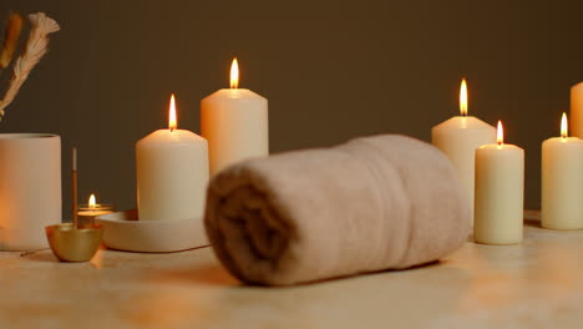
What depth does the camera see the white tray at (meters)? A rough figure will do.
1.7 meters

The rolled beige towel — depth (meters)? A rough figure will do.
1.5 meters

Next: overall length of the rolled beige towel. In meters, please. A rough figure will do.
0.3 meters

